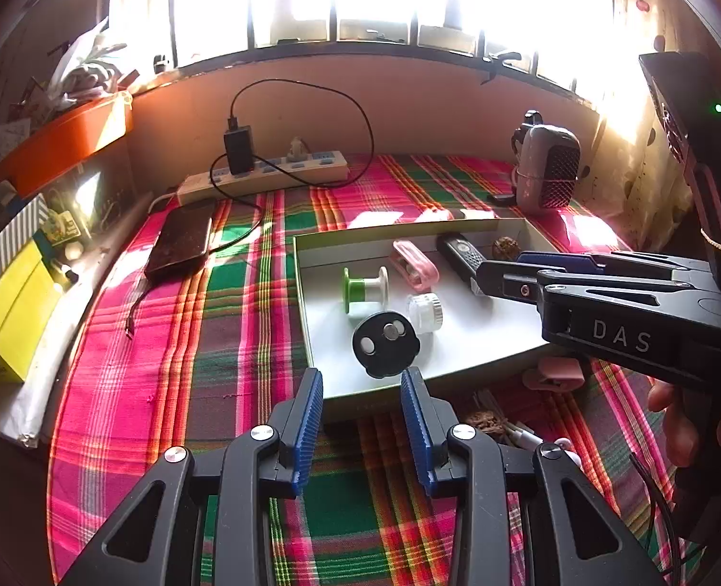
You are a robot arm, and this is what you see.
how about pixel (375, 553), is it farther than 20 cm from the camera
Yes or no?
No.
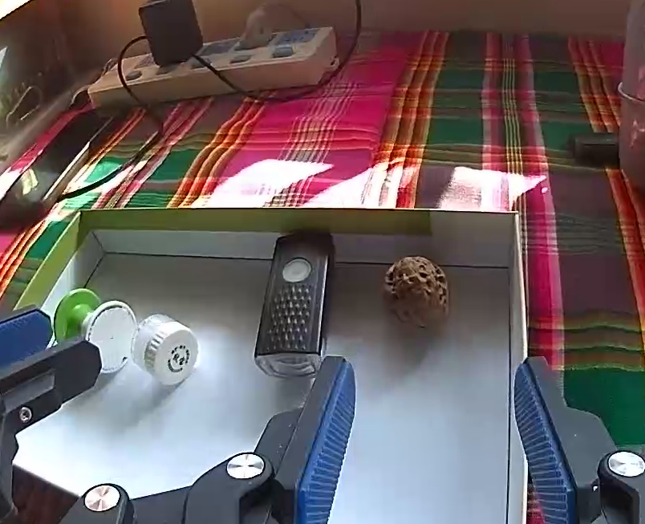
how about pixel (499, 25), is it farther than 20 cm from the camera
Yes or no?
Yes.
